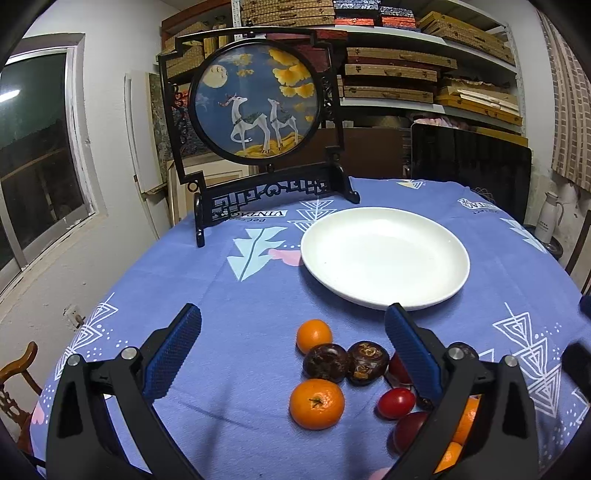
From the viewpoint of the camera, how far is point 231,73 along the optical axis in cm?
36.8

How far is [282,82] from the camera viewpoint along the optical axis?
41.4 cm

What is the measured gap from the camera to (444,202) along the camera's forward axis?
485 mm

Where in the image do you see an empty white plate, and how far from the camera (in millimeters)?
[384, 255], 332 millimeters

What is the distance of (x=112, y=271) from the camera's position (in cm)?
97.2

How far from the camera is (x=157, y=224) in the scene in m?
1.349

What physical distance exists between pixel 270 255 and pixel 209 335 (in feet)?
0.557

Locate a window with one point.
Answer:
(33,155)

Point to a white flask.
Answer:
(550,218)

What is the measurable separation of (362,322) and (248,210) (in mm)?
384

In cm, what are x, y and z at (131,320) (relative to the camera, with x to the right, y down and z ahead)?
(-22.9, 11.1, 25.0)

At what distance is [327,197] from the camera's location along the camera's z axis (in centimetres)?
58.5

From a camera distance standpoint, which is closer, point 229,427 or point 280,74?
point 229,427

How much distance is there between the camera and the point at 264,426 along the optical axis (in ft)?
0.477

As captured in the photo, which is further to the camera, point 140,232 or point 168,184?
point 168,184

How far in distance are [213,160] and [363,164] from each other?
87.2cm

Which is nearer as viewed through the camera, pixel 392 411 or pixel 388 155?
pixel 392 411

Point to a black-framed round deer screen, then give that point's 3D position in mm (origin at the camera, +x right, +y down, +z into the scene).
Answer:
(257, 100), at (-75, -307, 416)

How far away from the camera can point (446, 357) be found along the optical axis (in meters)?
0.061

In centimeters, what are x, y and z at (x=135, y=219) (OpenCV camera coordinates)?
(-96.9, -14.1, 115.3)

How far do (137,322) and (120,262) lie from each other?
1111 mm
